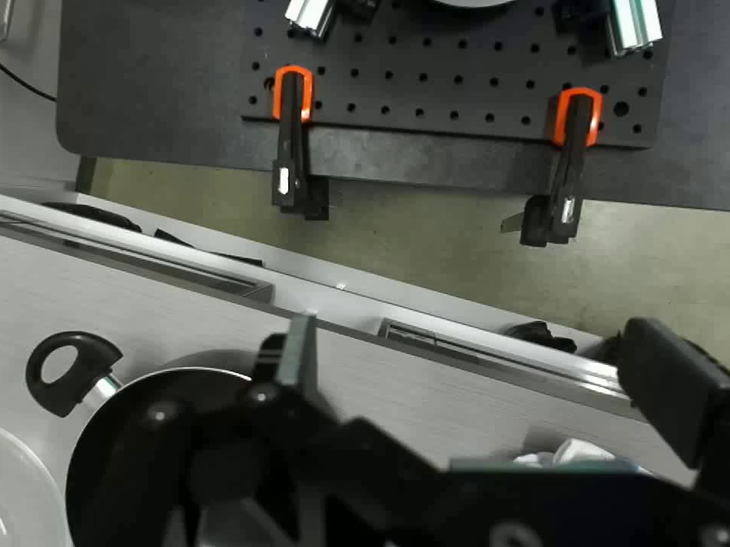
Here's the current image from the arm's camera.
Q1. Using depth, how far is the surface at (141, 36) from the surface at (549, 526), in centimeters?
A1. 49.3 cm

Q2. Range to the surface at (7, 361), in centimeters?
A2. 59.2 cm

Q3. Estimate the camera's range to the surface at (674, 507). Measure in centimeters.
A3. 8.7 cm

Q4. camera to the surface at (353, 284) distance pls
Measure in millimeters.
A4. 1436 mm

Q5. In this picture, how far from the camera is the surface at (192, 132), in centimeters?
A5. 46.0 cm

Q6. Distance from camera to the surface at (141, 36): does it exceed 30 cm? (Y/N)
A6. Y

